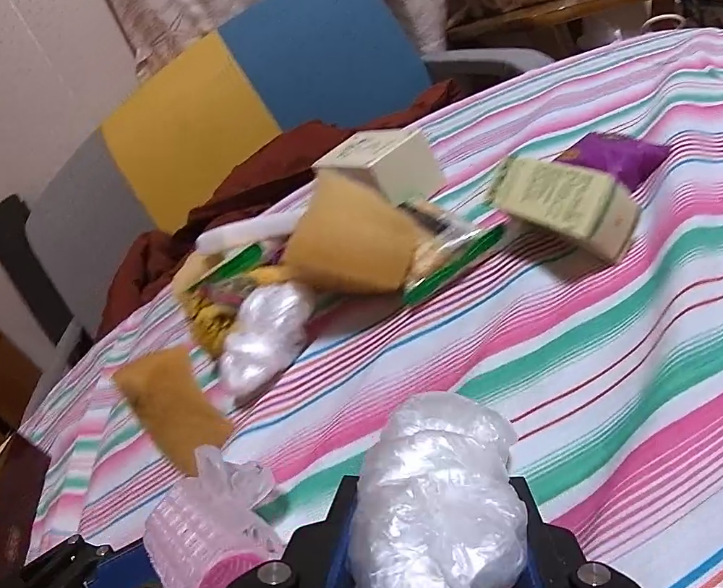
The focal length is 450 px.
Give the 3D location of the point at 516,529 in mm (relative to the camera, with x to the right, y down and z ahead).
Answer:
(31, 48, 79)

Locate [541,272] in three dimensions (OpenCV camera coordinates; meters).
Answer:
(0.082, -0.012, 0.193)

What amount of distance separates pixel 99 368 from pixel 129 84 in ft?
3.38

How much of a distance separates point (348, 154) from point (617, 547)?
0.32 m

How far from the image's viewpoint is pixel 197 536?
0.12 meters

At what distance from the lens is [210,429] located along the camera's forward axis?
0.21 meters

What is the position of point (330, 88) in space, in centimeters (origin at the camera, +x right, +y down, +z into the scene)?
(-8.7, -49.2, 98.4)

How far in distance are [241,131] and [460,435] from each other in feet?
3.38

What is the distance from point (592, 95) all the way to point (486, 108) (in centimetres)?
11.7

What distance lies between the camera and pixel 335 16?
93.8cm

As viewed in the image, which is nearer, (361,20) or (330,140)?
(330,140)

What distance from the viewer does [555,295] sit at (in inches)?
6.98

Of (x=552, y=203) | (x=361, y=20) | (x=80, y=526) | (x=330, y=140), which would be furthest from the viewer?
(x=361, y=20)

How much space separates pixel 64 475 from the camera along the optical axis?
12.62 inches

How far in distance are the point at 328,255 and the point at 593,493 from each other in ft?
0.48

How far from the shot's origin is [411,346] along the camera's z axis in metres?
0.20

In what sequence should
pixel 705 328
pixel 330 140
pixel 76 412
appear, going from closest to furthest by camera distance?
pixel 705 328 → pixel 76 412 → pixel 330 140

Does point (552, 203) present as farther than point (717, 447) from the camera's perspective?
Yes

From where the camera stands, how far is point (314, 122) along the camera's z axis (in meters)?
0.66

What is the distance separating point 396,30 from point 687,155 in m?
0.97

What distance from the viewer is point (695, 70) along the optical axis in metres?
0.29

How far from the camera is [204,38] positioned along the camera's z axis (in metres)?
0.94

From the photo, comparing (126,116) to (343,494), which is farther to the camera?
(126,116)
